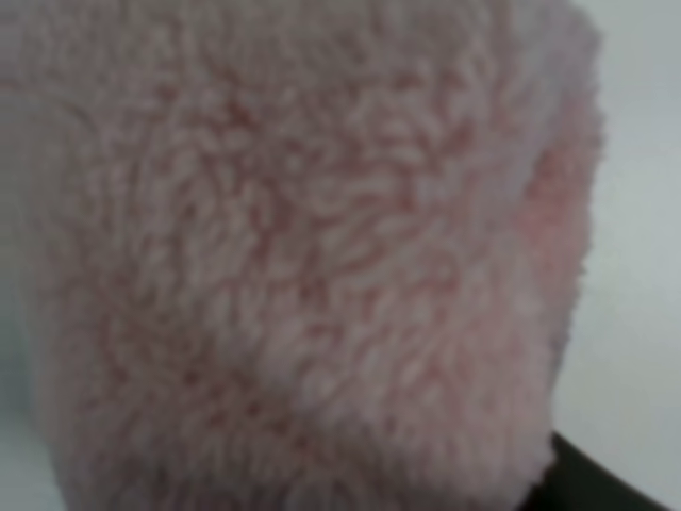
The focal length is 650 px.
**Question:** camera to the point at column 657, row 159 distance pls
**Answer:** 7.2 in, roughly.

**Question:** What's the depth of the point at column 651, row 193 in this frame?
**Answer:** Maybe 7.3 in.

**Question:** How far apart are the point at column 628, row 265 and the point at column 610, row 312 in real space, point to point?
**Answer:** 0.6 in

**Question:** How far into the scene is the point at column 600, row 334, counting from the camera?
**Answer:** The camera is 7.8 in from the point at column 600, row 334.

**Question:** So how far is the point at column 657, row 159 from the point at column 582, row 372?
**Answer:** Best guess: 2.6 in.

**Question:** the camera and the point at column 582, row 372 more than 5.3 in apart? Return a boolean.
**Answer:** true

**Question:** Along the viewing direction, how far away is the point at column 628, row 265?
**Answer:** Close to 7.5 in.

**Question:** If I drew a straight line from the point at column 651, row 193 to the point at column 611, row 295, how long would it be?
**Answer:** Roughly 1.3 in in a straight line.

